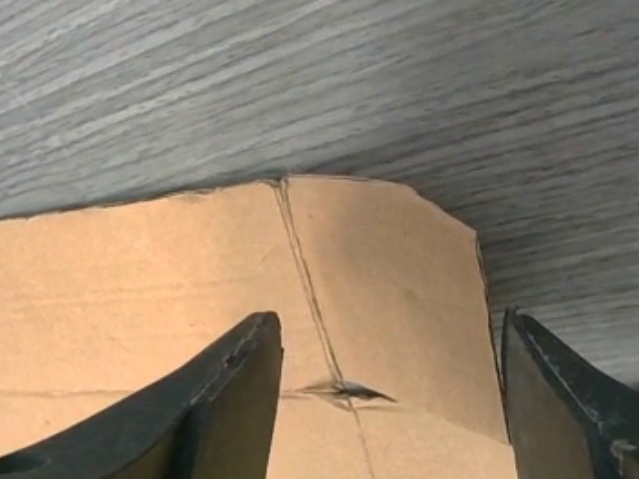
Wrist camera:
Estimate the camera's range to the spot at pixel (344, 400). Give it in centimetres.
18.3 centimetres
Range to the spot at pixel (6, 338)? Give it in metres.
0.244 metres
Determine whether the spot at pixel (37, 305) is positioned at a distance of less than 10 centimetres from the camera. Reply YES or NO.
NO
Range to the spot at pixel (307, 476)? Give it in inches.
7.8 inches
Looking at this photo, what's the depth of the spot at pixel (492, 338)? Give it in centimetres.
16.0 centimetres
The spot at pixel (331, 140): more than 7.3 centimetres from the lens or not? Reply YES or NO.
YES
